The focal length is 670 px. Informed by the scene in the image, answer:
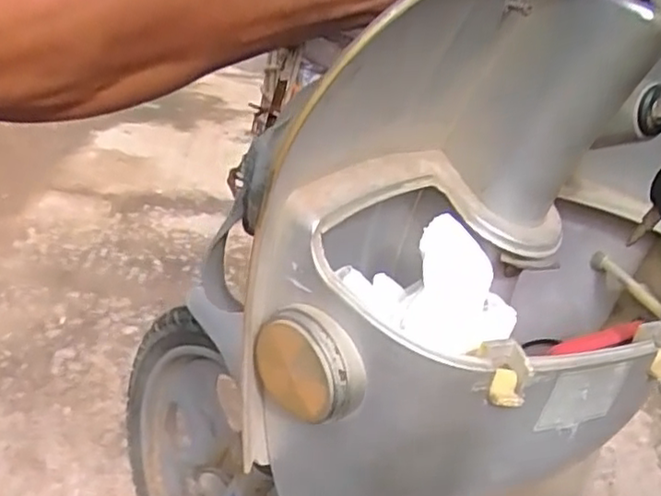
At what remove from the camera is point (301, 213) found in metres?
0.31

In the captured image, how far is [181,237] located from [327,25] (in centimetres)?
170.2

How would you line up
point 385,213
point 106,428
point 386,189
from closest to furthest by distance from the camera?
point 386,189, point 385,213, point 106,428

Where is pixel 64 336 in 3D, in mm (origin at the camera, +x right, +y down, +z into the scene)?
(-574, 193, 1491)

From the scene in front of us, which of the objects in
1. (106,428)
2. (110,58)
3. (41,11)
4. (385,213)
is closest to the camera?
(41,11)

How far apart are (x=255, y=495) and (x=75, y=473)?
0.62 m

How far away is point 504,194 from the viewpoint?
39.9cm

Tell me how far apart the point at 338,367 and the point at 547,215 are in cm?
17.5

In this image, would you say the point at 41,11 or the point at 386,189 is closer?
the point at 41,11

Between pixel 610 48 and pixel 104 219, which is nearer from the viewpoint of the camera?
pixel 610 48

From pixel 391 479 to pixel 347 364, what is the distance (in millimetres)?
88

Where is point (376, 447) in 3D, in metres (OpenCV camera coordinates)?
(0.024, 0.101, 0.341)

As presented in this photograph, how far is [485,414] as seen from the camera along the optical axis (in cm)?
32.2

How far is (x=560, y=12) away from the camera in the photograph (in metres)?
0.35

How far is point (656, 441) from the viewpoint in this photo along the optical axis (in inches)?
50.81

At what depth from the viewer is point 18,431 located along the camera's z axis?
1200 millimetres

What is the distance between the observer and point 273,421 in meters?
0.37

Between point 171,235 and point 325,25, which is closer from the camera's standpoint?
point 325,25

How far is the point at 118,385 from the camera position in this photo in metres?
1.31

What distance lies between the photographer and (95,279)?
1.75 metres

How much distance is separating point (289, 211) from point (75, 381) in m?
1.16

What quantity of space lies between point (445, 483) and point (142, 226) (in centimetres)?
185.5

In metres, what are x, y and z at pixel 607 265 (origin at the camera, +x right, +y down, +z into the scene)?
(0.209, 0.013, 0.496)
